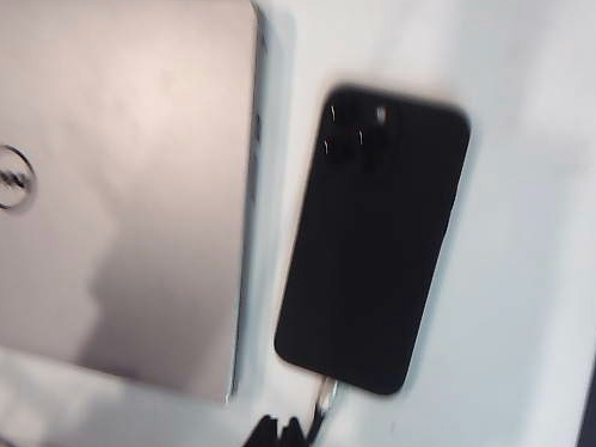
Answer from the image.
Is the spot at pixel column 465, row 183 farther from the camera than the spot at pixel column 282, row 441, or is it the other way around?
The spot at pixel column 465, row 183
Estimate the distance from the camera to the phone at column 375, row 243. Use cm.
29.4 centimeters
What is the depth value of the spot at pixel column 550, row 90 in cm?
26.1 centimeters
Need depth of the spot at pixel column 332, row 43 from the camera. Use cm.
29.4 centimeters
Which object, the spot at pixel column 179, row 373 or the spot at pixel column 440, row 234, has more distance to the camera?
The spot at pixel column 179, row 373
